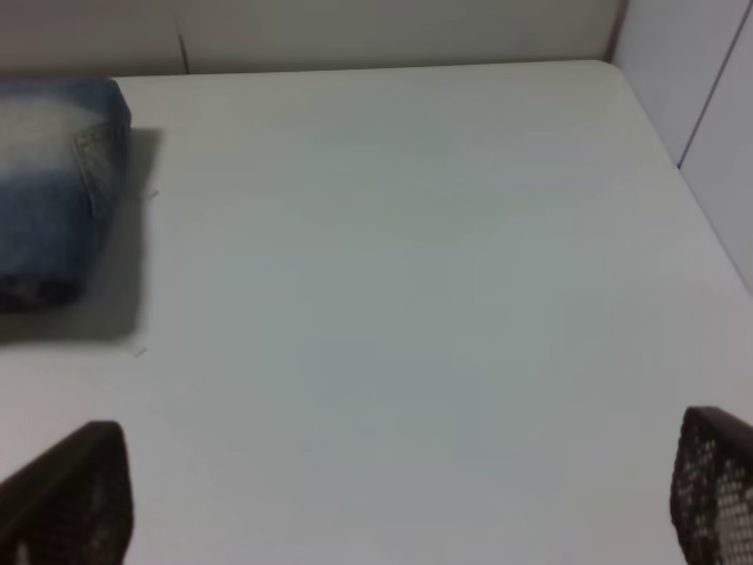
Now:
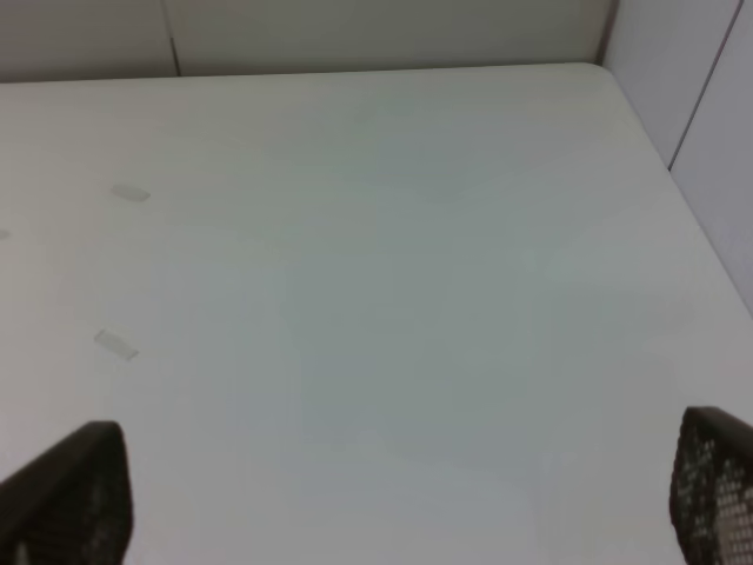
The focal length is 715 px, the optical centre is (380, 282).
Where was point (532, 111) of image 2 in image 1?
[540, 108]
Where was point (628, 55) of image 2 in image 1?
[638, 53]
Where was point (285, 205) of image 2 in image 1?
[292, 203]
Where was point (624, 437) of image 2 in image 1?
[631, 437]
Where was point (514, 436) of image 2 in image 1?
[520, 435]
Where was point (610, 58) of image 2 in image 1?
[619, 55]
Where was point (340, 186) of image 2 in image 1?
[347, 184]
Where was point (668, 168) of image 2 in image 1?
[678, 166]
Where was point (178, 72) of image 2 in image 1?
[186, 70]
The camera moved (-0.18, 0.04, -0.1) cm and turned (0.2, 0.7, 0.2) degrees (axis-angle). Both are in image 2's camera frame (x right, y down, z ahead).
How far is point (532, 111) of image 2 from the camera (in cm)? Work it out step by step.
Same point in image 1: (540, 108)
Lens distortion: small
Without the rotation = (540, 108) rotated by (-0.2, -0.7, -0.2) degrees = (530, 111)
Disparity in x = 530 - 532 = -2 px, too small to triangulate
Estimated depth ≈ 64.0 cm
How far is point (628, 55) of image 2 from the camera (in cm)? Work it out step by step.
Same point in image 1: (638, 53)
Lens distortion: small
Without the rotation = (638, 53) rotated by (-0.2, -0.7, -0.2) degrees = (627, 56)
Disparity in x = 627 - 628 = -1 px, too small to triangulate
Estimated depth ≈ 65.3 cm
